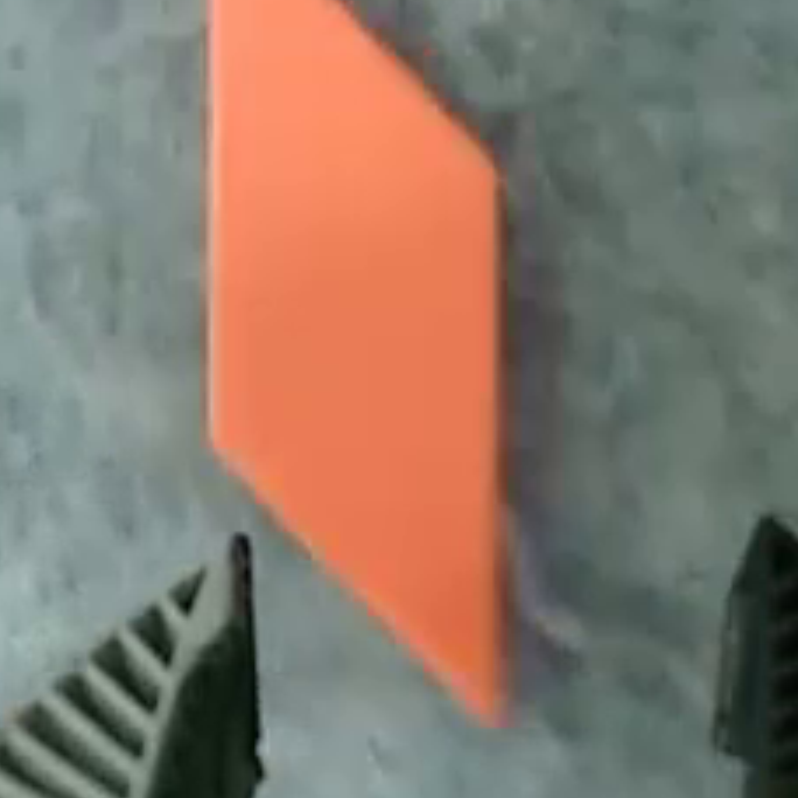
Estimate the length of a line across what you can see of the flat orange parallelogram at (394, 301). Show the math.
Physical span ~ 2.8 cm
Edge pixels: (205, 306), (503, 299)
Apparent span = sqrt((503 - 205)**2 + (306 - 299)**2) = 298 px
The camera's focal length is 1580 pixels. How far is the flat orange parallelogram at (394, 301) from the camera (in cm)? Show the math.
Distance = focal length * physical span / apparent span = 1580 * 2.8 / 298 = 14.8 cm
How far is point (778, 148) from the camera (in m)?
0.149
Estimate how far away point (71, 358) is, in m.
0.151
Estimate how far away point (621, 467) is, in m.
0.152
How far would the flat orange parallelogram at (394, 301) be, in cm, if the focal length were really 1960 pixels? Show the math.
Distance = focal length * physical span / apparent span = 1960 * 2.8 / 298 = 18.4 cm
